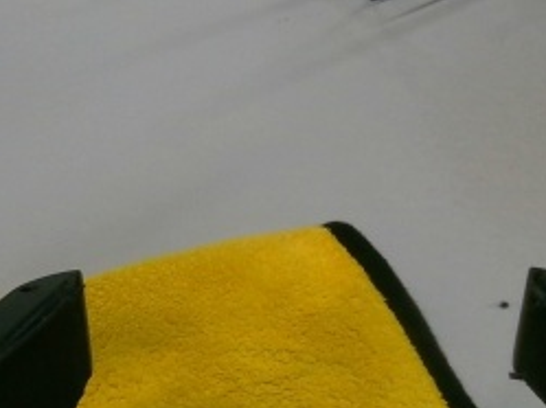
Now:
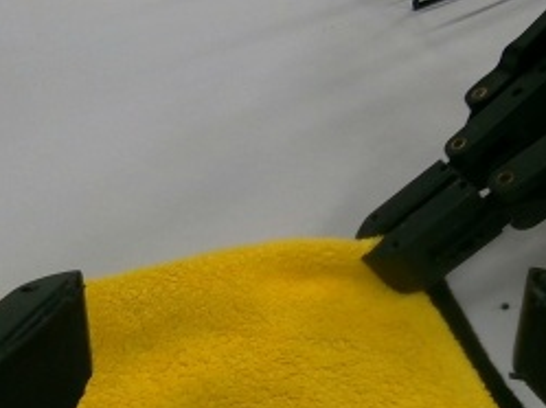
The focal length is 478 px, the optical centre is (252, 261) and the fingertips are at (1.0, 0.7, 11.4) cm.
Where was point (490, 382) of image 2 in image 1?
[447, 390]
